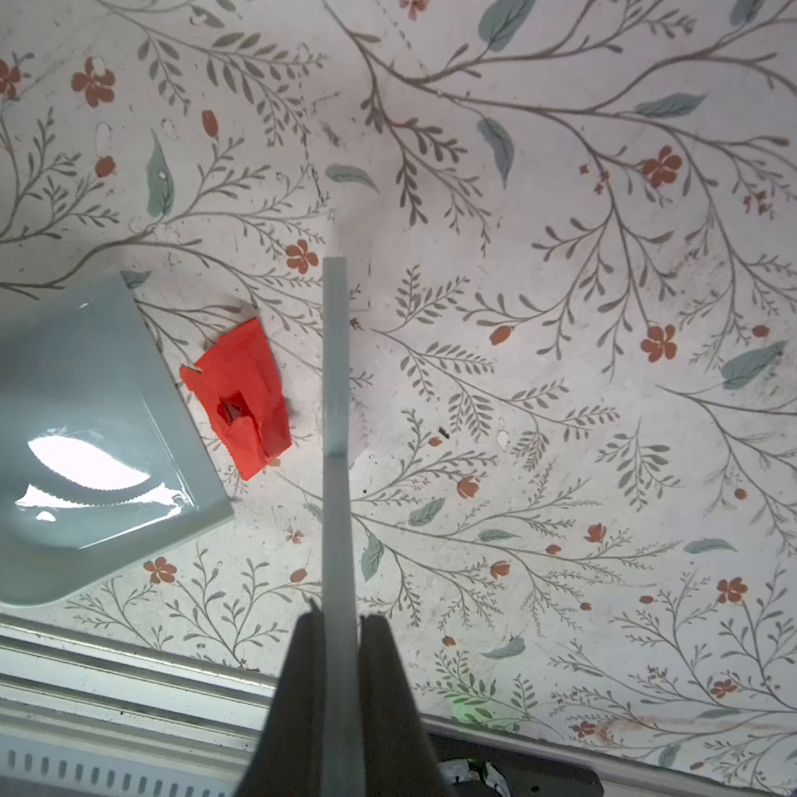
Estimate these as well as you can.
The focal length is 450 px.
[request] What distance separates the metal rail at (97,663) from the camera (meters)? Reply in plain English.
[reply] About 0.282 meters from the camera.
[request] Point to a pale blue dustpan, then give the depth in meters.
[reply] (42,442), 0.232 meters
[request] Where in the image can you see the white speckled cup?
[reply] This image doesn't seem to have a white speckled cup in it.
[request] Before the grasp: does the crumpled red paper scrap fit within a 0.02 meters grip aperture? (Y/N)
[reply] N
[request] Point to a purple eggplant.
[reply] This image doesn't seem to have a purple eggplant in it.
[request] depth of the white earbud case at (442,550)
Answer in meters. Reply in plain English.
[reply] The camera can't see the white earbud case from here.
